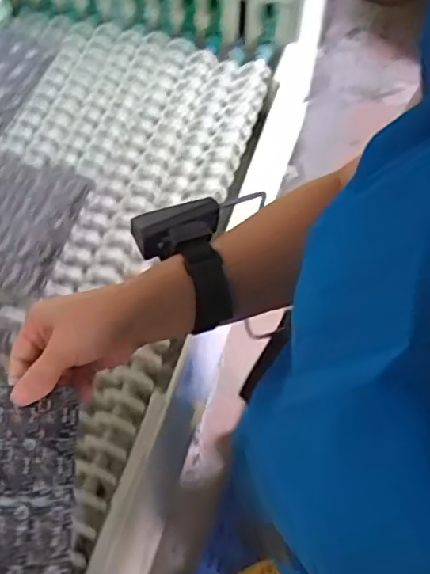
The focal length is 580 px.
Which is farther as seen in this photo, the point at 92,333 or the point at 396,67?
the point at 396,67

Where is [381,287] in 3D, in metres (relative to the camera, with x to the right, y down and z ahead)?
(0.069, 0.000, 0.257)

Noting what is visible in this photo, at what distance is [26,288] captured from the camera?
603mm

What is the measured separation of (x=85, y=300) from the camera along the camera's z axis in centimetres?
42.6

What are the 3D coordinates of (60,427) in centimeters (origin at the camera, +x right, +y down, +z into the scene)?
(-11.4, 10.3, 41.5)

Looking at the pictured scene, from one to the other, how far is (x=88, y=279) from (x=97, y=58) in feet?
1.134

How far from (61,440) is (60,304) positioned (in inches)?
3.91

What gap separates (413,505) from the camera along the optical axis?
22.4cm

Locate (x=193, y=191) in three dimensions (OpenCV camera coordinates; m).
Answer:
(-0.027, -0.110, 0.679)

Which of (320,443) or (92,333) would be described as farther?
(92,333)

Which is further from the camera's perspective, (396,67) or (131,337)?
(396,67)

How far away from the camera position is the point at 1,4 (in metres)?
0.828

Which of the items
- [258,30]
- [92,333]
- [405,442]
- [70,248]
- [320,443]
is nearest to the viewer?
[405,442]

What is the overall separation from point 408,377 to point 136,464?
0.352 meters

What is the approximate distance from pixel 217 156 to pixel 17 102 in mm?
272

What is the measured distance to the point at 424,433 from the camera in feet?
0.737

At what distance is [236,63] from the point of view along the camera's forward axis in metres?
0.776

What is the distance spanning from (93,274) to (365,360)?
0.420m

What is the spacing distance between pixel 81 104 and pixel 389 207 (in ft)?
1.892

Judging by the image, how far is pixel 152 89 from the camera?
0.755 m

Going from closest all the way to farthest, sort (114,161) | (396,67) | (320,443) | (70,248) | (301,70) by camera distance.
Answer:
(320,443)
(70,248)
(114,161)
(301,70)
(396,67)

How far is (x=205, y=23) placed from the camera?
802 millimetres

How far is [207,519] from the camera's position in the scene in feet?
4.631
